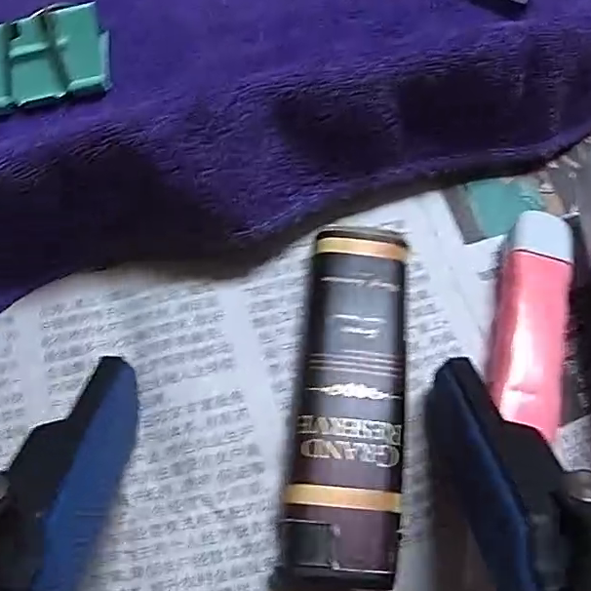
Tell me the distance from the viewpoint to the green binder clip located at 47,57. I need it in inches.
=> 6.5 in
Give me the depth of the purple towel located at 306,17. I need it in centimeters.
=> 19.1 cm
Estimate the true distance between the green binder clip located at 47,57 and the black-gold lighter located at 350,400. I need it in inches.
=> 5.1 in
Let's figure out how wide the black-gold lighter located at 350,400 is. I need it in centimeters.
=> 2.2 cm
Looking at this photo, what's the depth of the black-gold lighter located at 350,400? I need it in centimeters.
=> 11.4 cm
